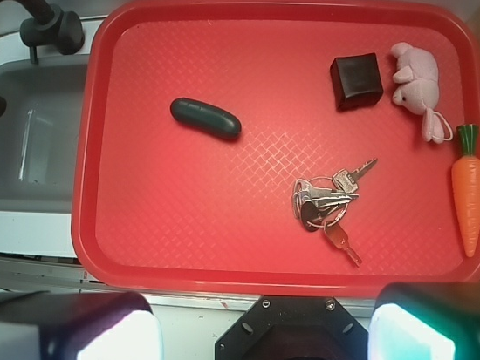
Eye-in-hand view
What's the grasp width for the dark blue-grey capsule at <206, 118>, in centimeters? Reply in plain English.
To fit around the dark blue-grey capsule at <206, 118>, the fingers should spread 2.7 centimeters.
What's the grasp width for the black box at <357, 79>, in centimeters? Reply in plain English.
To fit around the black box at <357, 79>, the fingers should spread 4.6 centimeters.
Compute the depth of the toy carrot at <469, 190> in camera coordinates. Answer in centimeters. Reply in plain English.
The toy carrot at <469, 190> has a depth from the camera of 26.2 centimeters.
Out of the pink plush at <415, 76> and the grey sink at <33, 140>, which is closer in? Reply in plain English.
Of the grey sink at <33, 140> and the pink plush at <415, 76>, the one nearer the lens is the pink plush.
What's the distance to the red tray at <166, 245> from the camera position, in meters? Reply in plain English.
The estimated depth of the red tray at <166, 245> from the camera is 0.287 meters.
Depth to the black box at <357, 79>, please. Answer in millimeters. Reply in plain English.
From the lens, the black box at <357, 79> is about 274 millimeters away.
